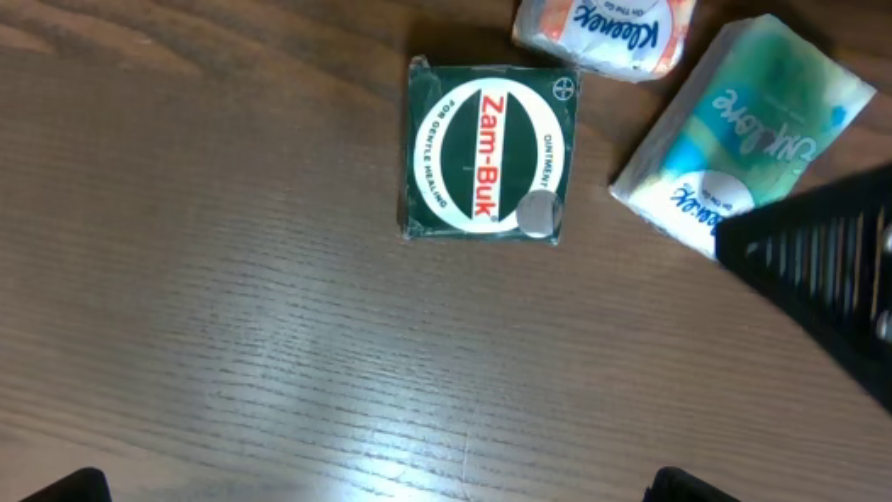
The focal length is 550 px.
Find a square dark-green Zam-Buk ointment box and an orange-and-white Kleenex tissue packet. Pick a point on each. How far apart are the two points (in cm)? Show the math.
Square dark-green Zam-Buk ointment box: pixel (490, 129), depth ~ 19.9 cm
Orange-and-white Kleenex tissue packet: pixel (618, 36), depth ~ 18.6 cm
Gap across the image ~ 4.9 cm
Depth gap = 19.9 - 18.6 = 1.3 cm
Straight-line distance = sqrt(gap across the image**2 + depth gap**2) = sqrt(4.9**2 + 1.3**2) = 5.1 cm
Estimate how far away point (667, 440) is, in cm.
25.7
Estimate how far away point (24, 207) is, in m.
0.237
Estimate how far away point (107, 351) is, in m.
0.254
